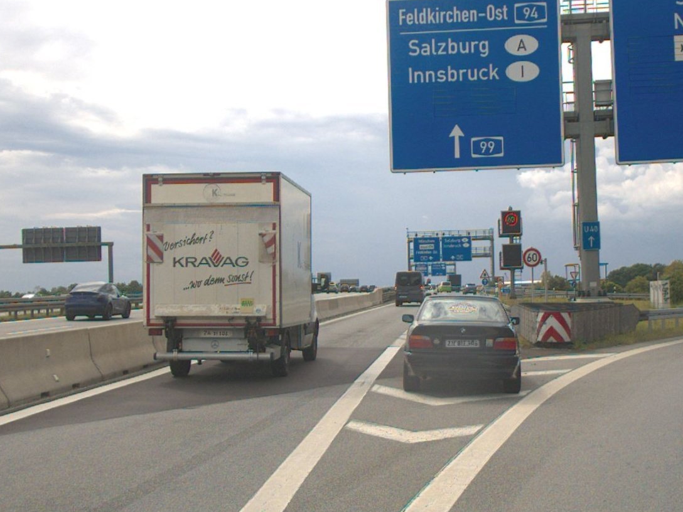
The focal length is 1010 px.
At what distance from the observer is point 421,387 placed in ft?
45.8

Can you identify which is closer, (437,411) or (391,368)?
(437,411)

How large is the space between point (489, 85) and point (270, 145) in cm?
2032

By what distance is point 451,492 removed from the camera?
7.48 meters

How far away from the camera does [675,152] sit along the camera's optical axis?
1316 inches

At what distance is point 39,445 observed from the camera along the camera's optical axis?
973 centimetres

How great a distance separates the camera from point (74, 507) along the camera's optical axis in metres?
7.03

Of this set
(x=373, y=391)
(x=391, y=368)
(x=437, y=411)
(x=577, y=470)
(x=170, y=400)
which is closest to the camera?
(x=577, y=470)

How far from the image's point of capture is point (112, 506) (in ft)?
23.0

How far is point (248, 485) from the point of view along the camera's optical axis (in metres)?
7.82

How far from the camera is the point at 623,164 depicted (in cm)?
3362

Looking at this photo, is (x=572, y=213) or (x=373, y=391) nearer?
(x=373, y=391)

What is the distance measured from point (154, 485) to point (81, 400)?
19.9 ft

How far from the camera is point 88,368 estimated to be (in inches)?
620

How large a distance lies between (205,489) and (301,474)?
0.84 metres

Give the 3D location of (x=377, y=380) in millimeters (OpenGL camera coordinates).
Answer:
(564, -1878, -15980)

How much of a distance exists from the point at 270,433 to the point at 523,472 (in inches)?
122

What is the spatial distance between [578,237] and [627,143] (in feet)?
12.3

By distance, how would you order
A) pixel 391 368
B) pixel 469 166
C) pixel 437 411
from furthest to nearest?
pixel 469 166 > pixel 391 368 > pixel 437 411

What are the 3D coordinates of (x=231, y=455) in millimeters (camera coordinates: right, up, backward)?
(-984, -1702, -9028)

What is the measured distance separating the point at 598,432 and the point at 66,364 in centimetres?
811

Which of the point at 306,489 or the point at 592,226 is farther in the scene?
the point at 592,226

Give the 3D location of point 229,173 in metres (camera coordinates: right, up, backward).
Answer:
(-1.64, 1.16, -14.90)
